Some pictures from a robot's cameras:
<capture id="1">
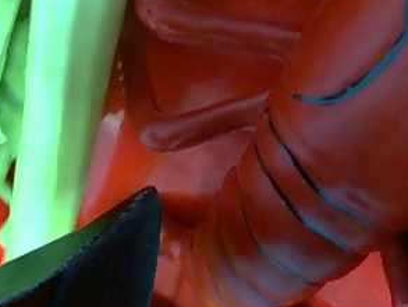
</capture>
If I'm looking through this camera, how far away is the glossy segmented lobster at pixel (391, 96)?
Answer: 9.6 centimetres
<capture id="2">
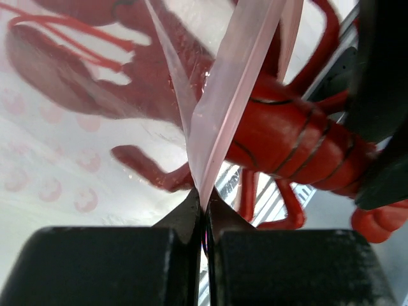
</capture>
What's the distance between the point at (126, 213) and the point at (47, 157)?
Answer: 11.4 centimetres
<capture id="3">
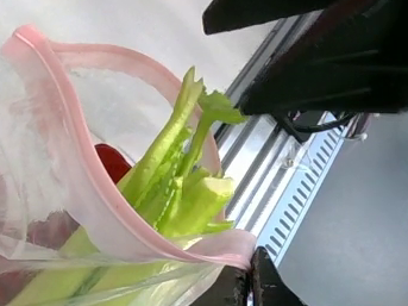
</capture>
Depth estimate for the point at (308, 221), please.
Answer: 51.3 centimetres
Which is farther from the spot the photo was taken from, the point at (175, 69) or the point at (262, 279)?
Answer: the point at (175, 69)
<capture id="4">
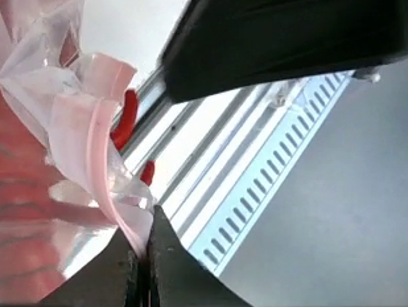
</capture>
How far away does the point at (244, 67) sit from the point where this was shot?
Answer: 16.3 centimetres
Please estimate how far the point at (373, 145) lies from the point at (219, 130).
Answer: 19.9 centimetres
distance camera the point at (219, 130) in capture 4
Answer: 44.0 centimetres
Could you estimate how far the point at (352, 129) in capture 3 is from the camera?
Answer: 58.0 centimetres
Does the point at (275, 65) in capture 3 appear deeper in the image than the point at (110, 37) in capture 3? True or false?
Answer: false
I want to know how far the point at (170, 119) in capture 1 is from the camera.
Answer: 15.9 centimetres
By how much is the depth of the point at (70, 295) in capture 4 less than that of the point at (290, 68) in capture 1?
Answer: 3.2 centimetres
